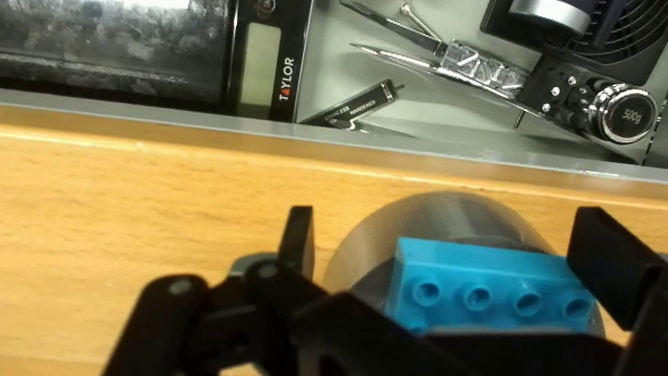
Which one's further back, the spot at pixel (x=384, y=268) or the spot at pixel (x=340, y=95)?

The spot at pixel (x=340, y=95)

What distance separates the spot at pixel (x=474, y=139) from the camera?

0.362 m

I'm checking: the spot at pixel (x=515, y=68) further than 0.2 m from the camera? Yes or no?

Yes

